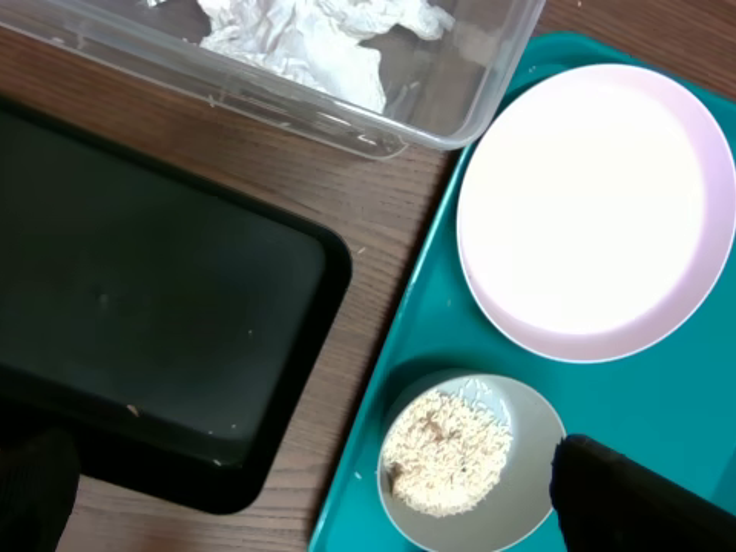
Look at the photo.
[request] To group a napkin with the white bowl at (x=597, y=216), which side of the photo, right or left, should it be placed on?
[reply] right
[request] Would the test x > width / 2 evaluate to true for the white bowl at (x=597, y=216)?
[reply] yes
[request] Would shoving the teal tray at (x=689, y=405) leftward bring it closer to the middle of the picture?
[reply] yes
